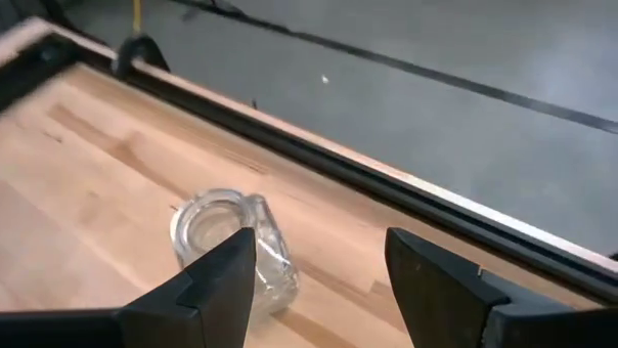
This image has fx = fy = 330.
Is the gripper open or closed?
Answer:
The gripper is open, with a gap between its two fingers.
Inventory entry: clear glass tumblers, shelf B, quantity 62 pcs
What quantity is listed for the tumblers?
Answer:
62 pcs
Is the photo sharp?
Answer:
No, it looks rather soft and blurry, especially toward the left.
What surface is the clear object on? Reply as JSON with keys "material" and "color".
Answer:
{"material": "wood", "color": "light brown"}
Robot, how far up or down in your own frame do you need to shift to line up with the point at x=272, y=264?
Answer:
Offset is 0.058m down.
